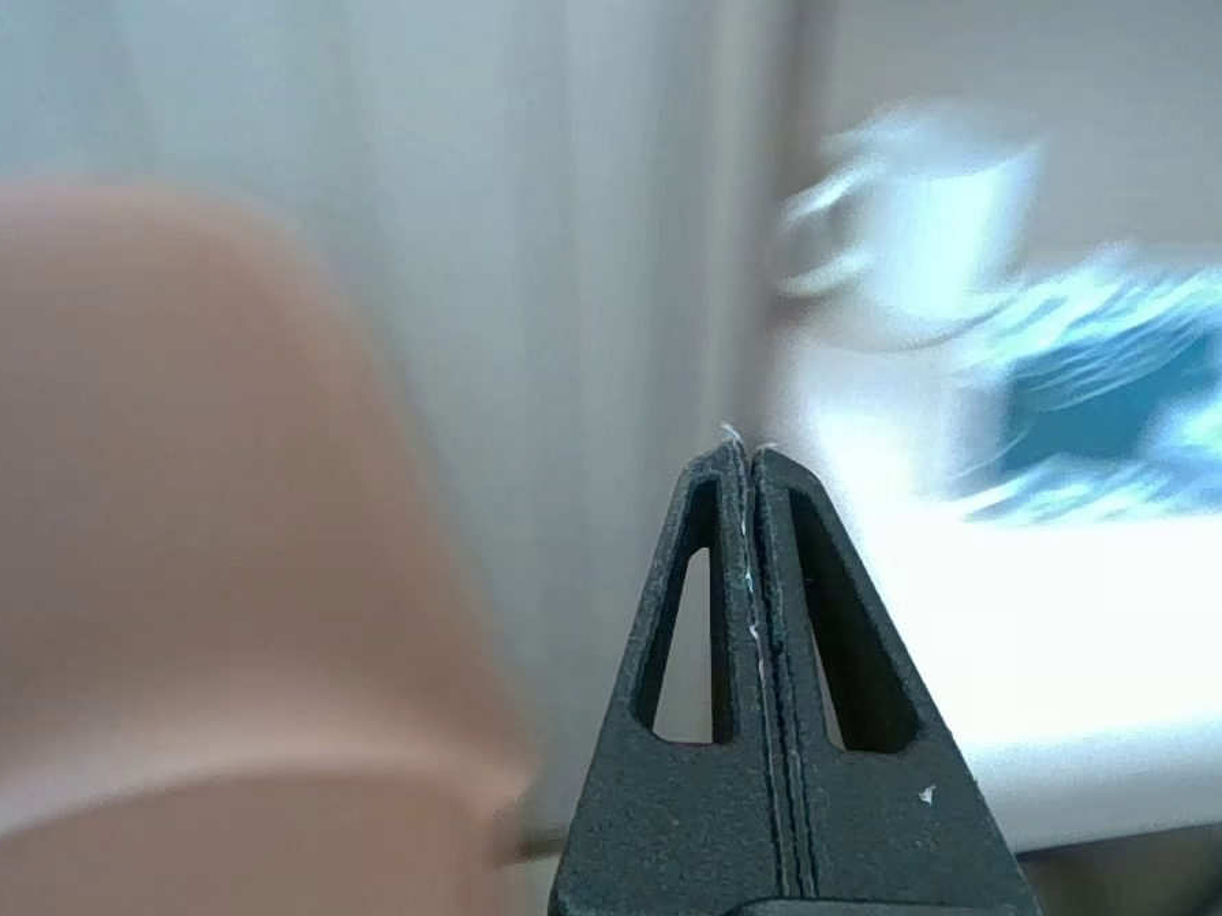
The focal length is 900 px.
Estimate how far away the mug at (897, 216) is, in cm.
45.6
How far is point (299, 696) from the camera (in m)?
0.659
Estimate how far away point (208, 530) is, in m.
0.581
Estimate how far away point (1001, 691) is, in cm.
29.9
